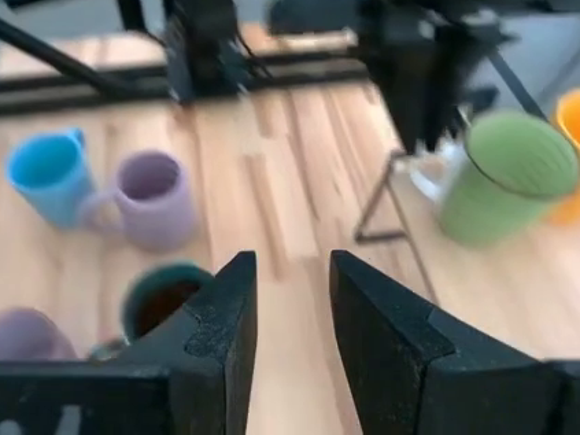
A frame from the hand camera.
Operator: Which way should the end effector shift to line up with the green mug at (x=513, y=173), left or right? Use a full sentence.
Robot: For alignment with the green mug at (x=513, y=173), the direction of travel is right.
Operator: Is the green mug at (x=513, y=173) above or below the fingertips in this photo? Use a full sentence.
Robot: In the photo, the green mug at (x=513, y=173) is above the fingertips.
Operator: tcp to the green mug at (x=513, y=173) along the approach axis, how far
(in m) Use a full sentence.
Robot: Along where the gripper points, the separation between its tips and the green mug at (x=513, y=173) is 0.265 meters.
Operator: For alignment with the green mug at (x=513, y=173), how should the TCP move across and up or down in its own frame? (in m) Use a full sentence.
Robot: The sideways and vertical offset from the gripper's axis to the green mug at (x=513, y=173) is 0.211 meters to the right and 0.065 meters down.
